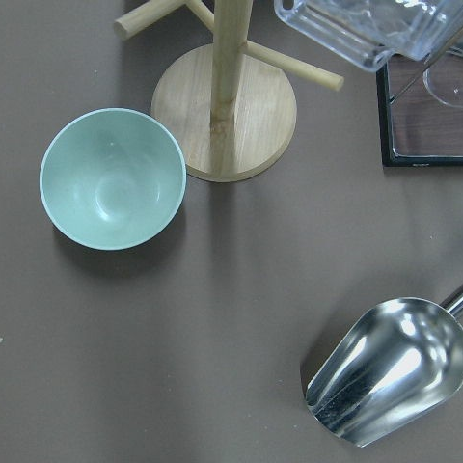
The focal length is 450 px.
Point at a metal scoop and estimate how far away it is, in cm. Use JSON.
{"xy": [399, 364], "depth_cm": 38.7}
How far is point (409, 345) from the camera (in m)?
0.390
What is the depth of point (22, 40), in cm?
48.9
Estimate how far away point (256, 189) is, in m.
0.448
